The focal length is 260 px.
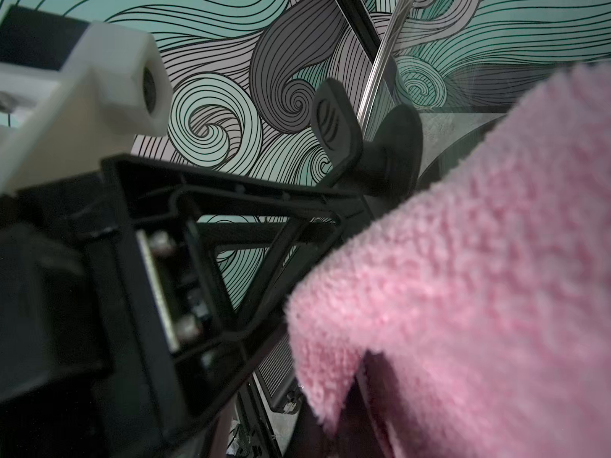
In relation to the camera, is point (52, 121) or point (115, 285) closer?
point (115, 285)

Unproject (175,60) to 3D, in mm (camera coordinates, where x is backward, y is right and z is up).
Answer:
(-464, -220, 271)

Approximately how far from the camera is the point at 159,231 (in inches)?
2.67

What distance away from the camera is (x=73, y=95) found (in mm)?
90

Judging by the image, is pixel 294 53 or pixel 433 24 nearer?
pixel 433 24

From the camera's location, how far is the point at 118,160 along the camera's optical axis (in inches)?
2.62

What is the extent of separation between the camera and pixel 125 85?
10.2 cm

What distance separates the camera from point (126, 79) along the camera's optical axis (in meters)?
0.10

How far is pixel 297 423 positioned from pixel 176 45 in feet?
1.84

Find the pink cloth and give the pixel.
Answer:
[511,278]

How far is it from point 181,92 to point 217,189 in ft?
1.62

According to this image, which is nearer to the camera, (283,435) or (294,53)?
(283,435)

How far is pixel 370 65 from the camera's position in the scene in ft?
2.05

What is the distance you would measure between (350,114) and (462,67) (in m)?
0.55

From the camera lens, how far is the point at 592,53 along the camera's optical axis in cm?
33.2

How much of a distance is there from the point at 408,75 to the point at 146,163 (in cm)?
68.9

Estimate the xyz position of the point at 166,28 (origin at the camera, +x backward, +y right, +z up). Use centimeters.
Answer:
(-44.6, -22.7, 31.0)

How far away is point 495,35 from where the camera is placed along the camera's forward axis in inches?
15.97
